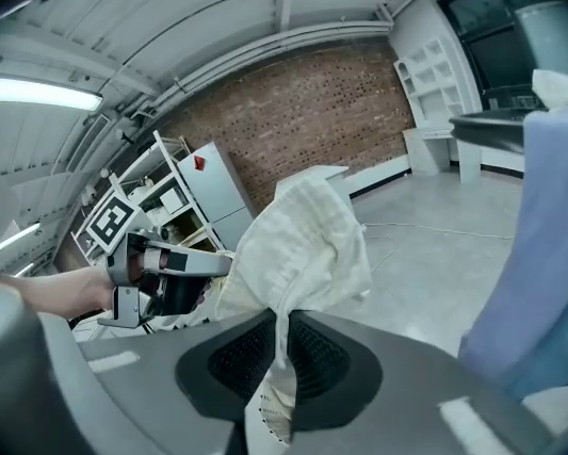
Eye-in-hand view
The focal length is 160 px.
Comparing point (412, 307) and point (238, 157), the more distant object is point (238, 157).
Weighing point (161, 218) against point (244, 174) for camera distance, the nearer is point (161, 218).
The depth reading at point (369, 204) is 2.03 metres.
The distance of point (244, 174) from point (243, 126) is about 0.69 metres.
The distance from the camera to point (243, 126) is 2.03 metres.
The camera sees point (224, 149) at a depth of 2.12 metres.
